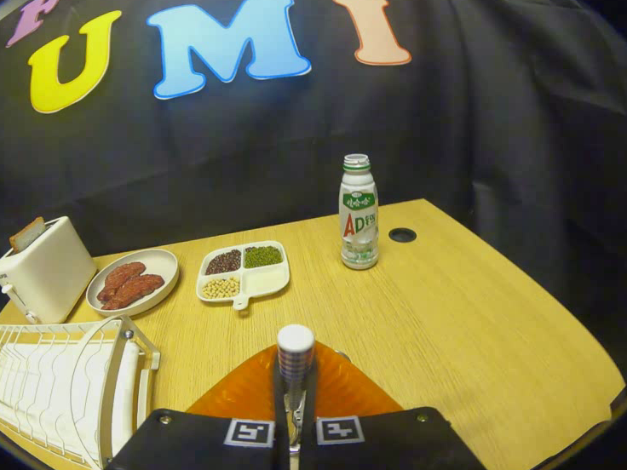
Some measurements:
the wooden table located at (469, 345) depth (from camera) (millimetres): 266
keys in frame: No
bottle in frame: Yes
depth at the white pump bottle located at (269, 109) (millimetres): Not found
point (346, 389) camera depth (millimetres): 94
